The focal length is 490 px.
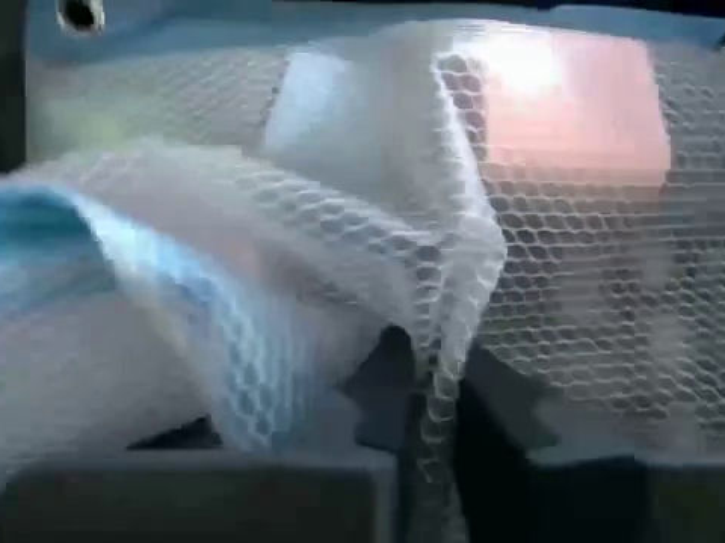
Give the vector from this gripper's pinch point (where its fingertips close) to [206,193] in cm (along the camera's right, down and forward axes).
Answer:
(-5.4, -3.7, 0.9)

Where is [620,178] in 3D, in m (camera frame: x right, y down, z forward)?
(0.084, -0.030, 0.154)

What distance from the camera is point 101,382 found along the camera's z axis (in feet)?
0.385

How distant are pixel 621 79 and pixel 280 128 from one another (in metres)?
0.117

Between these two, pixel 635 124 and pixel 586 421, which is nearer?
pixel 586 421

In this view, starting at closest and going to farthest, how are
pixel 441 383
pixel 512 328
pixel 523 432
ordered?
pixel 523 432, pixel 441 383, pixel 512 328

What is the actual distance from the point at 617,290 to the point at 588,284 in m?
0.010

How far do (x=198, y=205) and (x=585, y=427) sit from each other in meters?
0.094

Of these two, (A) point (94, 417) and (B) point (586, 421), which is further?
(A) point (94, 417)

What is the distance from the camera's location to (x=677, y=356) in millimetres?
146

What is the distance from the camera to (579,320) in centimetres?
14.7

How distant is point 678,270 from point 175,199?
6.04 inches

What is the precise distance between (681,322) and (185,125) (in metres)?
0.168

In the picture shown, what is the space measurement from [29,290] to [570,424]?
0.384 ft

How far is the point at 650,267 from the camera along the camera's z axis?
0.503 ft

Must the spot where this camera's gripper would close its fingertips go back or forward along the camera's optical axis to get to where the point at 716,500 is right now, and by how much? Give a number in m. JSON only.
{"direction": "back", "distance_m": 0.074}

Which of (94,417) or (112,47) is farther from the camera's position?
(112,47)

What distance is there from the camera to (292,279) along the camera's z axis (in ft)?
0.380

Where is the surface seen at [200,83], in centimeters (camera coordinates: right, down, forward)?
(-5.1, -5.9, 15.7)

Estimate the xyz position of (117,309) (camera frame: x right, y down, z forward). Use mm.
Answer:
(-58, 9, 120)

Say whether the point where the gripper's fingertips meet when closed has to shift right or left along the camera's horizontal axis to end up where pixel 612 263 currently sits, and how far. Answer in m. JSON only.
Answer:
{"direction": "right", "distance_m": 0.063}

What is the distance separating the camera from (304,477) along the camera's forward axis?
35mm

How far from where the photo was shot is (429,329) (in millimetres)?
98

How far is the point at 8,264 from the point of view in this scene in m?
0.114

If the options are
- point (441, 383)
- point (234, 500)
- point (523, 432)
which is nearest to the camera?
point (234, 500)

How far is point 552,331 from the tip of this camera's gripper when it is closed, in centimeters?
5.5

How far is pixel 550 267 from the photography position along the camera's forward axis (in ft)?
0.486
